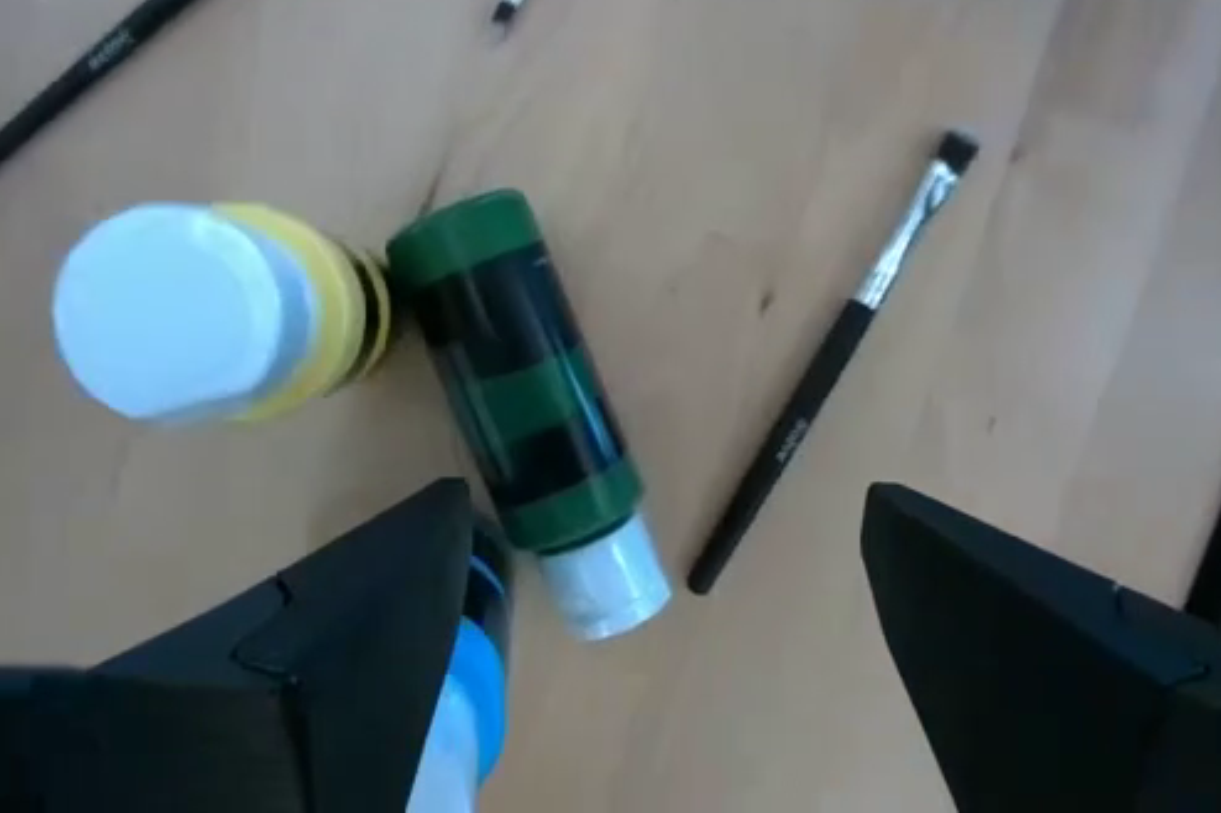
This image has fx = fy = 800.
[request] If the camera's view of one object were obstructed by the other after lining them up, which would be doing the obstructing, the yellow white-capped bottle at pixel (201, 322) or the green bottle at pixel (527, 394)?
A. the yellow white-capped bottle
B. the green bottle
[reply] A
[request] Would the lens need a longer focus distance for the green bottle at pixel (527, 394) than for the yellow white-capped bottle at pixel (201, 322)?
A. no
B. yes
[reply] B
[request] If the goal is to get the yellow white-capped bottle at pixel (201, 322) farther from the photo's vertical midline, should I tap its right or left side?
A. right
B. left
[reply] A
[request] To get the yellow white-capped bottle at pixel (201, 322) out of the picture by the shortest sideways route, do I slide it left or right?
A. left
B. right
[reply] A
